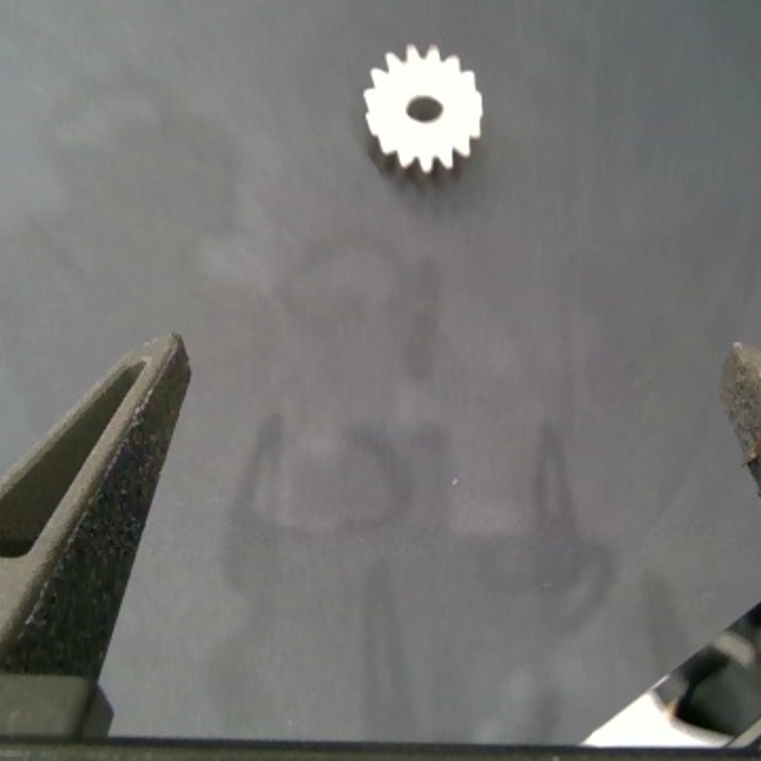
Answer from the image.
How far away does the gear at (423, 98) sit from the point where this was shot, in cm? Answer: About 25.1 centimetres from the camera.
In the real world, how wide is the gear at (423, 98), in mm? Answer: I'd say 41 millimetres.
